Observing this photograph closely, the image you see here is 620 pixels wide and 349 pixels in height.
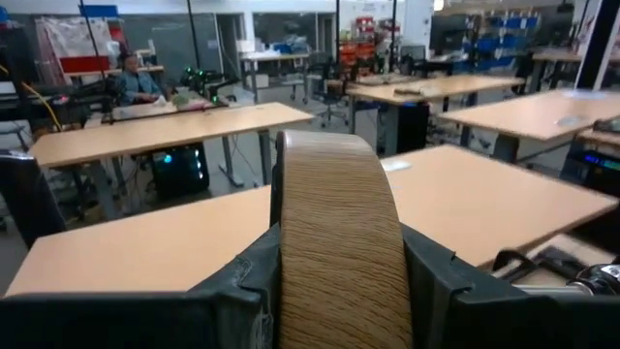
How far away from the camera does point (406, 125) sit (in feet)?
10.60

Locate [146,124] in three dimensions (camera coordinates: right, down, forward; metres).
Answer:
(-1.286, -0.409, 2.428)

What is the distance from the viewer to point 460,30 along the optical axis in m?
4.10

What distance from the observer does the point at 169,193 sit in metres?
3.00

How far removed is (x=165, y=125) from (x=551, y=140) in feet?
8.53

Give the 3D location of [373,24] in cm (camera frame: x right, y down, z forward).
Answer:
(86.0, -213.6, 438.0)

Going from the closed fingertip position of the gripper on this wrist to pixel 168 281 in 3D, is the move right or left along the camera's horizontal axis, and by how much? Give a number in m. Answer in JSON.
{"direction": "left", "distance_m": 0.370}

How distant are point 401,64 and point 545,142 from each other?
2.43 m

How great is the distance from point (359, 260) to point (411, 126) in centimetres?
337.7

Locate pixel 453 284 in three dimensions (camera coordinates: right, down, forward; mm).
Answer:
(31, 23, 67)

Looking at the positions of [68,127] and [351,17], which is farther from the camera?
[351,17]

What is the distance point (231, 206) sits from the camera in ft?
3.70

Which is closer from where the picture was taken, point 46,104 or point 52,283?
point 52,283

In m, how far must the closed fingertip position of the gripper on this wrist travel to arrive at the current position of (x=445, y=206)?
1.07

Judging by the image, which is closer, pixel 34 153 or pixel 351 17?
pixel 34 153

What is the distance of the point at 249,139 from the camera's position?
11.354ft

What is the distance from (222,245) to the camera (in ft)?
2.99

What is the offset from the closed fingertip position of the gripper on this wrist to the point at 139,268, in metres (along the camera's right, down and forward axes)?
(-0.473, 0.224, 0.723)

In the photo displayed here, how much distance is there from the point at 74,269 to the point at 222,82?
2708 mm

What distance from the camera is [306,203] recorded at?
0.286 feet

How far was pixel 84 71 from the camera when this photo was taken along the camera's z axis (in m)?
4.34

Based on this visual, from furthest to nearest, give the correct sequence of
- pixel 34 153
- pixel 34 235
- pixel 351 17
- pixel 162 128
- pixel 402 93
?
pixel 351 17 → pixel 402 93 → pixel 162 128 → pixel 34 153 → pixel 34 235

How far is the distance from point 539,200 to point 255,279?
51.46 inches

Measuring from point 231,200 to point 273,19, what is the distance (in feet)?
14.94

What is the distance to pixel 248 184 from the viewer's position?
129.55 inches

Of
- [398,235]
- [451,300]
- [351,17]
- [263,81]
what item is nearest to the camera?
[451,300]

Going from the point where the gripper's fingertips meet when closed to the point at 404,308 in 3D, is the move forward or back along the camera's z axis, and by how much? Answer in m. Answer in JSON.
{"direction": "back", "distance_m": 0.031}
